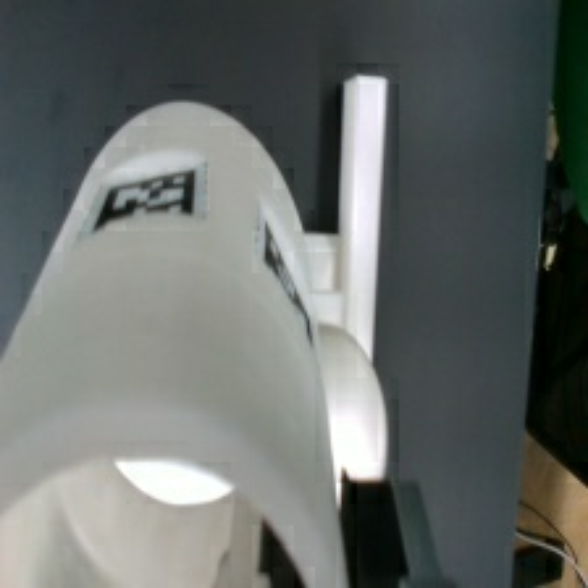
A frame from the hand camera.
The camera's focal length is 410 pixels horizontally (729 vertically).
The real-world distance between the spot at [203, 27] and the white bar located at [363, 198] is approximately 5.1 inches.
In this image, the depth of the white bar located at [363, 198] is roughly 11.3 inches.
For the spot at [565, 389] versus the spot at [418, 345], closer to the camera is the spot at [418, 345].
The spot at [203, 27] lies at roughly 11.2 inches from the camera.
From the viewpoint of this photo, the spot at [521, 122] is 13.5 inches away.
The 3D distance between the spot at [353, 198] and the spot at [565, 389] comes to 45.6 inches.
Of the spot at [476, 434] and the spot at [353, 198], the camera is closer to the spot at [353, 198].
